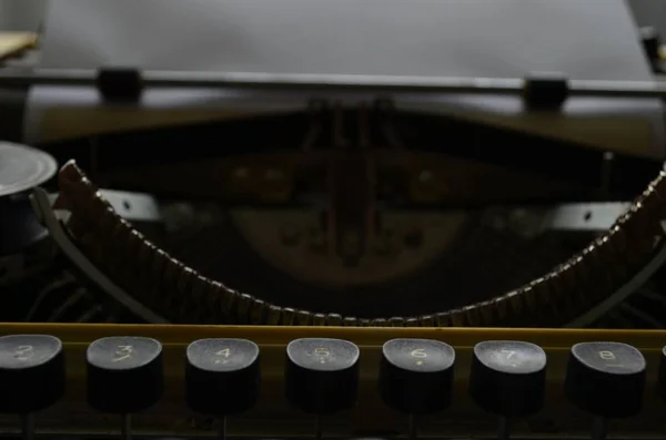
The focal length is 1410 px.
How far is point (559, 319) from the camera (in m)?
0.324
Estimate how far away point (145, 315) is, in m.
0.325
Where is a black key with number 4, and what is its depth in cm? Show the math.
Location: (222, 376)
Edge pixels: (203, 412), (240, 339)
Span in pixels = sqrt((240 - 203)^2 + (412 - 339)^2) = 82 px
Physical span ≈ 1.6 cm
Distance from the camera = focal length * physical span / span in pixels = 1410 * 1.6 / 82 = 27.5 cm
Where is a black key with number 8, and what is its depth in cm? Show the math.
Location: (606, 379)
Edge pixels: (568, 360), (642, 397)
Span in pixels = sqrt((642 - 568)^2 + (397 - 360)^2) = 83 px
Physical span ≈ 1.6 cm
Distance from the camera = focal length * physical span / span in pixels = 1410 * 1.6 / 83 = 27.2 cm
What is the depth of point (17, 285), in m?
0.347
